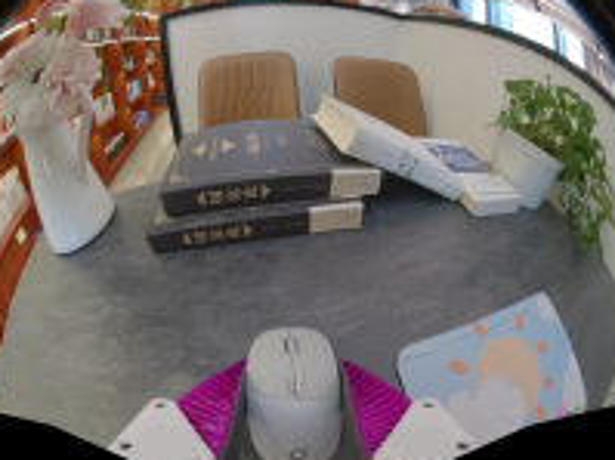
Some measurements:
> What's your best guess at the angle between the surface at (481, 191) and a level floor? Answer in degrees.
3
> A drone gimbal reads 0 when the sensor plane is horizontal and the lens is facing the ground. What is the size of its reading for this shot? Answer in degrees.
49
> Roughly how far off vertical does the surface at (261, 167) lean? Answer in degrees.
86
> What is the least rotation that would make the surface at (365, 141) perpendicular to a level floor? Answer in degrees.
6
